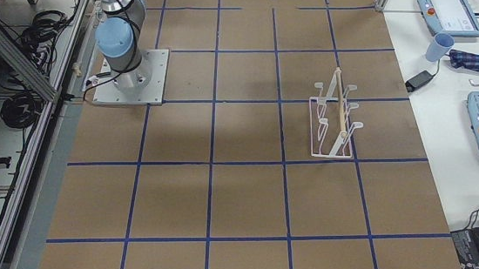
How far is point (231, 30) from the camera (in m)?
1.35
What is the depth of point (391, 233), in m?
0.95
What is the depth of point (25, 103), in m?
1.94
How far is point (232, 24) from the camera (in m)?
1.37
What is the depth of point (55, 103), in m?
1.99
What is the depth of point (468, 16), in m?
1.45
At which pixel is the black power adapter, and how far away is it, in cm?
(425, 77), 129.9 cm
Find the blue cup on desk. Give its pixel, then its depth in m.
(442, 43), 1.312 m
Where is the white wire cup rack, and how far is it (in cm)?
(331, 129), 111.8 cm
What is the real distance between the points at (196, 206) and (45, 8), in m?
2.16
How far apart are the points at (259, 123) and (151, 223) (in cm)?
47.7
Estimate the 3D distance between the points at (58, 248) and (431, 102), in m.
1.39
